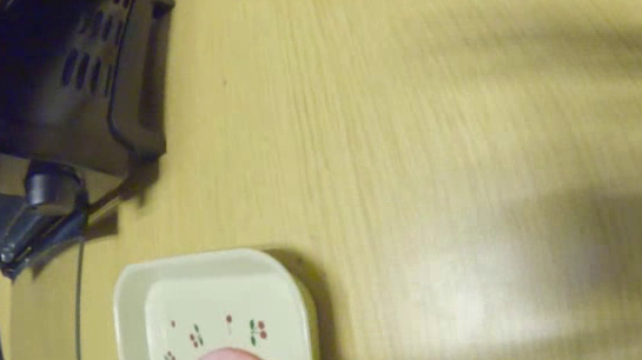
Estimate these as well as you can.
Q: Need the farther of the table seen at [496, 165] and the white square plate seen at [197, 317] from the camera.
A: The white square plate.
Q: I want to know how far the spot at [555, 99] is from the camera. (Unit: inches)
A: Approx. 4.3 inches.
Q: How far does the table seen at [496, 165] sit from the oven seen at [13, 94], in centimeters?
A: Approx. 22.0 centimeters.
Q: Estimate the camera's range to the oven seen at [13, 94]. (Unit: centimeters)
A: Approx. 13.9 centimeters.
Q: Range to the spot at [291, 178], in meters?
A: Approx. 0.162 meters.
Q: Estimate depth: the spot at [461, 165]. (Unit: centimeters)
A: Approx. 12.4 centimeters.
